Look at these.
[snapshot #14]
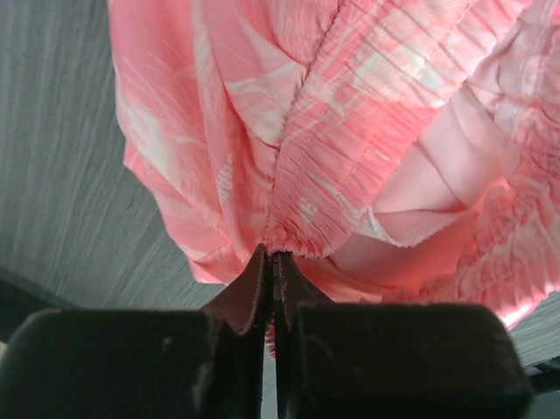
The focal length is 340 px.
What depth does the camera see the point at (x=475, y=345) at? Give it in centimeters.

3.2

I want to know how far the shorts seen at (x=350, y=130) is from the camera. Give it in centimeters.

10.9

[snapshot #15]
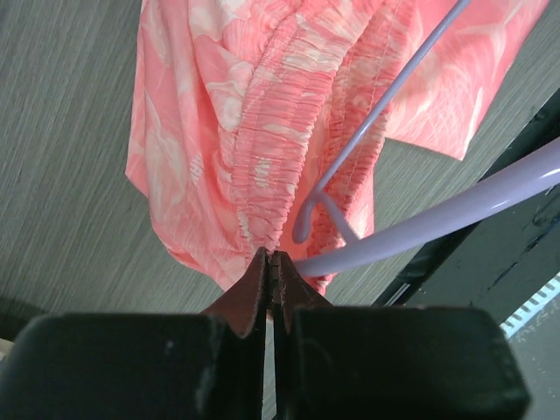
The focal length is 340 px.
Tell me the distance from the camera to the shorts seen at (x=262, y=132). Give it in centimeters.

16.0

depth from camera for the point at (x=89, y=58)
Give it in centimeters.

25.4

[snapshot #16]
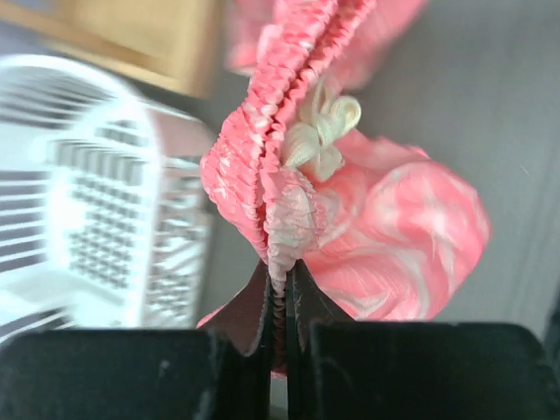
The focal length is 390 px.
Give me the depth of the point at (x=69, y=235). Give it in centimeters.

61.6

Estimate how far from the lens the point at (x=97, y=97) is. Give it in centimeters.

51.0

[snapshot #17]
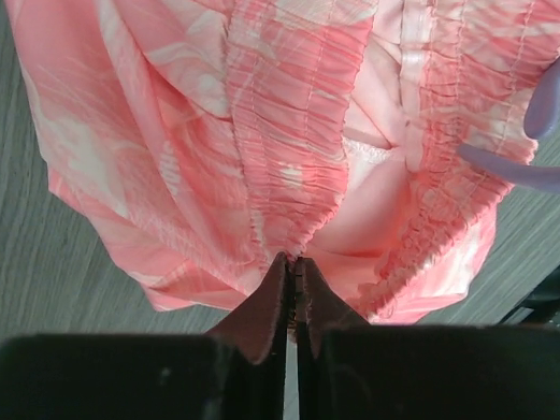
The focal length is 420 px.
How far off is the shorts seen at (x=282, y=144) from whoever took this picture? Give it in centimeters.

13.5

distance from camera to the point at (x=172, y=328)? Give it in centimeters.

25.4

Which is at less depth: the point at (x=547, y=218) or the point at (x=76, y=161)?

point at (x=76, y=161)

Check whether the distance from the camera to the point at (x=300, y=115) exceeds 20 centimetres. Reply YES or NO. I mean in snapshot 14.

NO

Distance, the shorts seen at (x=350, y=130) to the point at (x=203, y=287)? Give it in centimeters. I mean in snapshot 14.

16.2

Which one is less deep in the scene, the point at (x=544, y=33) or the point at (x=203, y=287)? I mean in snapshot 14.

point at (x=544, y=33)

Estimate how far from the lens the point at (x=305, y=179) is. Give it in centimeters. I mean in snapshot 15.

21.6

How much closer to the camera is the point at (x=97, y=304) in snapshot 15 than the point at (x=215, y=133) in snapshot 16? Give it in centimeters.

16.6

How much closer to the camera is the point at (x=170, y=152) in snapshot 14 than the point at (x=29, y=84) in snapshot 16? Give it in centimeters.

29.9

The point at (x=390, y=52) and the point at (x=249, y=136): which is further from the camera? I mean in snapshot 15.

point at (x=390, y=52)

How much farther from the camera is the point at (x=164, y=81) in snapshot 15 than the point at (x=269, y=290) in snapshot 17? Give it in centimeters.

11.1

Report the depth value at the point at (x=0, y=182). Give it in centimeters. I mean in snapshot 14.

21.6

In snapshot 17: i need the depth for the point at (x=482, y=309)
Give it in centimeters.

24.8

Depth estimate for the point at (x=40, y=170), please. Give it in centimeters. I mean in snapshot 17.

20.0

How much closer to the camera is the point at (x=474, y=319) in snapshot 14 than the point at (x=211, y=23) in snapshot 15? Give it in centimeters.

14.9

